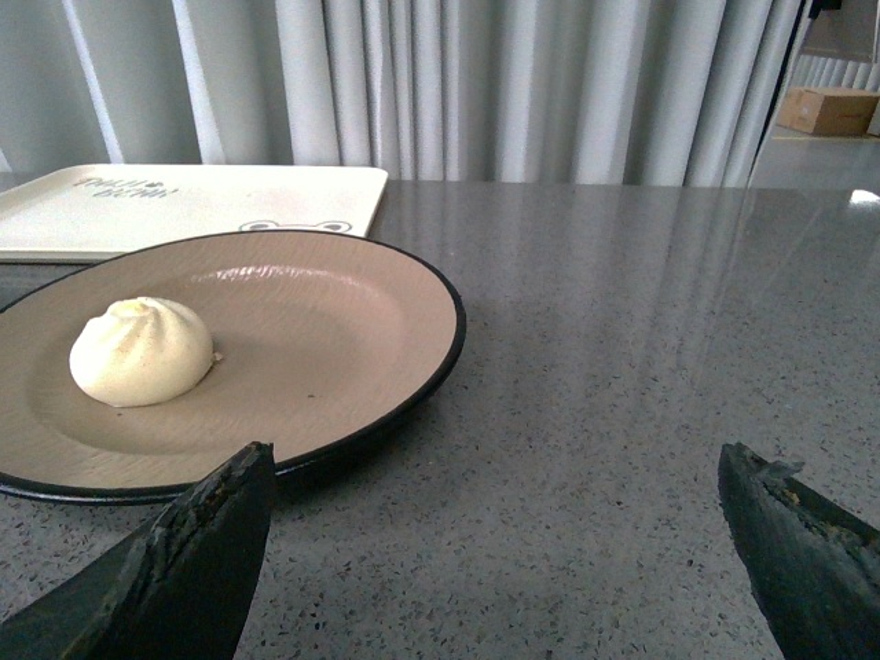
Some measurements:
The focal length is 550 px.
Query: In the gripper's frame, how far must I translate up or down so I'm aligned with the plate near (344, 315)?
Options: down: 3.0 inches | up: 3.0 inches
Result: down: 3.0 inches
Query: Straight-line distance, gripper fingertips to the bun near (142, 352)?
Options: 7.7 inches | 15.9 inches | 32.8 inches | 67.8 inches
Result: 7.7 inches
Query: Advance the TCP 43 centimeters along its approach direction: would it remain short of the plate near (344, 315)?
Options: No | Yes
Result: No
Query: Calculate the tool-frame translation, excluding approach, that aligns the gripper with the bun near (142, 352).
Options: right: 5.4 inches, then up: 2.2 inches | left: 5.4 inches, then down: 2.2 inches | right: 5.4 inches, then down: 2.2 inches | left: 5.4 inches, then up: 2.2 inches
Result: left: 5.4 inches, then down: 2.2 inches
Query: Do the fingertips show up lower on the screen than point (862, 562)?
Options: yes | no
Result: no
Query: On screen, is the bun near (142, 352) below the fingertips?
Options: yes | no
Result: no
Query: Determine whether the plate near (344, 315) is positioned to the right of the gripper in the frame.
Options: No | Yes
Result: No
